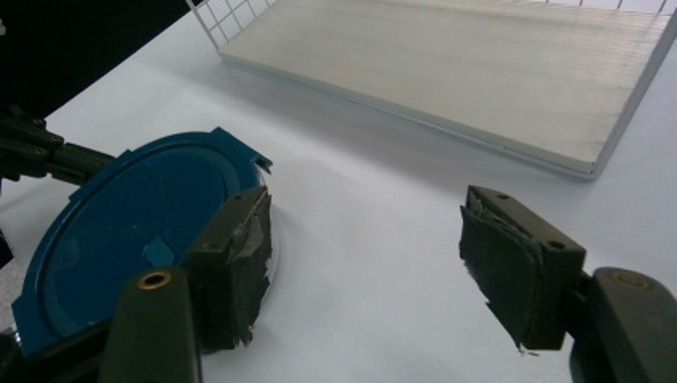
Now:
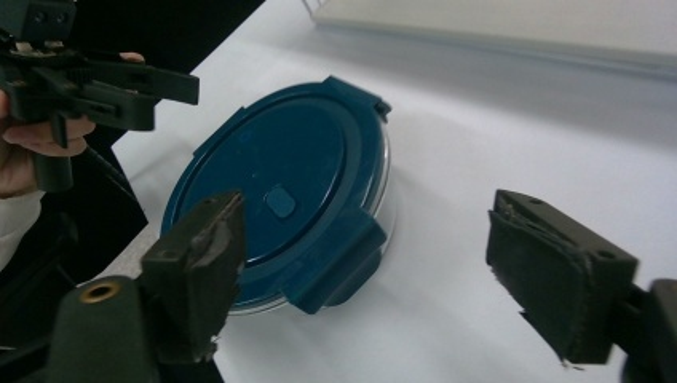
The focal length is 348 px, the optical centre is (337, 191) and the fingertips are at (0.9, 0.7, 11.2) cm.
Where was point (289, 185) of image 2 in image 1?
[169, 239]
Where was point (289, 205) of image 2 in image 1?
[168, 258]
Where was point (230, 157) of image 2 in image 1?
[111, 206]
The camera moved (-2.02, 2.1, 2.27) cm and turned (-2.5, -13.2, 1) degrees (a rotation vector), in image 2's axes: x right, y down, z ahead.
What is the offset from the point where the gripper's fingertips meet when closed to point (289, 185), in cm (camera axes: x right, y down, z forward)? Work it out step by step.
In image 1: (169, 239)
Lens distortion: small
Without the rotation = (169, 239) rotated by (2.5, 13.2, -1) degrees = (261, 222)
Shift in y = 222 - 185 = 37 px
Pixels from centre = 222 - 191 = 31 px
Depth = (focal length · move down - pixels from centre · move ahead) / shift = (348 · 2.1 - 31 · 2.27) / 37 = (730.8 - 70.37) / 37 = 660.43 / 37 = 17.8 cm
Right of the camera = (x - centre x) · depth / focal length = (289 - 337) · 17.8 / 348 = -2.5 cm
Down from the camera = (y - centre y) · depth / focal length = (185 - 191) · 17.8 / 348 = -0.3 cm
Offset = (right, down, depth) - fingertips = (-2.5, -0.3, 17.8) - (0.9, 0.7, 11.2) = (-3.4, -1.0, 6.6) cm
Between the fingers? no
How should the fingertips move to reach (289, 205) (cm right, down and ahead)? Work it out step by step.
In image 1: (168, 258)
Lens distortion: small
Without the rotation = (168, 258) rotated by (2.5, 13.2, -1) degrees = (260, 240)
Shift in y = 240 - 205 = 35 px
Pixels from centre = 240 - 191 = 49 px
Depth = (focal length · move down - pixels from centre · move ahead) / shift = (348 · 2.1 - 49 · 2.27) / 35 = (730.8 - 111.23) / 35 = 619.57 / 35 = 17.7 cm
Right of the camera = (x - centre x) · depth / focal length = (289 - 337) · 17.7 / 348 = -2.4 cm
Down from the camera = (y - centre y) · depth / focal length = (205 - 191) · 17.7 / 348 = 0.7 cm
Offset = (right, down, depth) - fingertips = (-2.4, 0.7, 17.7) - (0.9, 0.7, 11.2) = (-3.3, 0.0, 6.5) cm
Between the fingers? no
